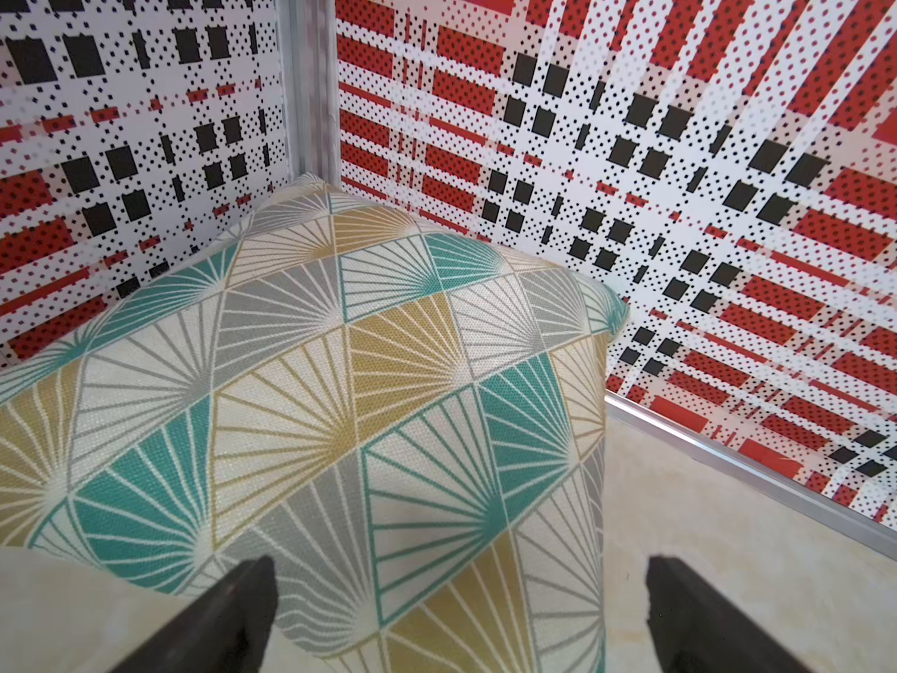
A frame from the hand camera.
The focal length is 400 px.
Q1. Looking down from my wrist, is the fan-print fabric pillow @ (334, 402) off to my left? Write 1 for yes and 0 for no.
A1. 1

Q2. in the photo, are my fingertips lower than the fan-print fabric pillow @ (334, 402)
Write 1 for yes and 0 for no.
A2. 1

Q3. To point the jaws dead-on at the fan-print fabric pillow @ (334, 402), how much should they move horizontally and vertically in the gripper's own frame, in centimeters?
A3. 6.3 centimeters left and 2.7 centimeters down

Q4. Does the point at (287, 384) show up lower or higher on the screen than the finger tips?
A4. higher

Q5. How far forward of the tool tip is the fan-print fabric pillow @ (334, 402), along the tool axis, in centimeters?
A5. 11.1 centimeters

